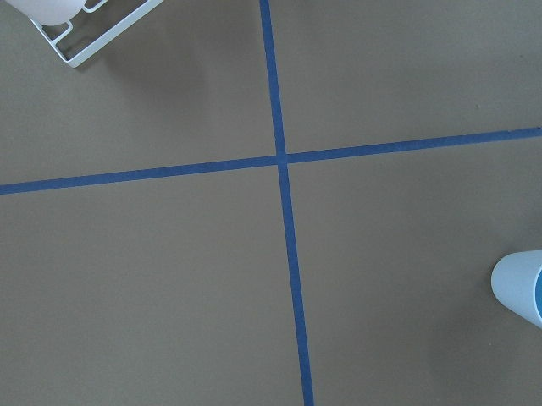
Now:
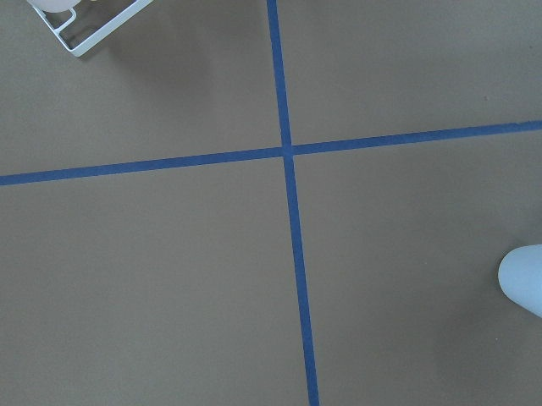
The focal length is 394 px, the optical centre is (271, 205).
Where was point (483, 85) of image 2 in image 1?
[474, 93]
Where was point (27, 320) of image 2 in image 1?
[25, 328]
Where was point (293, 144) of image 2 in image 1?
[287, 152]
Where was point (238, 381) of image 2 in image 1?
[234, 387]
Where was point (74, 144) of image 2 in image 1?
[71, 153]
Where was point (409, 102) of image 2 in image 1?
[402, 111]
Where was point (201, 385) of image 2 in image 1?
[198, 391]
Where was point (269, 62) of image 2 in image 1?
[264, 71]
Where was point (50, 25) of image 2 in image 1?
[47, 37]
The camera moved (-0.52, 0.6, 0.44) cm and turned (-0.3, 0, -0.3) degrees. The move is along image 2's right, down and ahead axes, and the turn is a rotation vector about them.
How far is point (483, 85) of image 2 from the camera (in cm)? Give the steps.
Same point in image 1: (474, 93)
Lens distortion: small
With the camera's turn undone = (474, 93) rotated by (0.3, 0, 0.3) degrees = (475, 92)
Disparity in x = 475 - 483 = -8 px, too small to triangulate
Depth by eye ~ 39.8 cm
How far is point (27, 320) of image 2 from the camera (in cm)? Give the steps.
Same point in image 1: (25, 328)
Lens distortion: small
With the camera's turn undone = (25, 328) rotated by (0.3, 0, 0.3) degrees = (25, 324)
Disparity in y = 324 - 320 = 4 px, too small to triangulate
Depth by eye ~ 39.7 cm
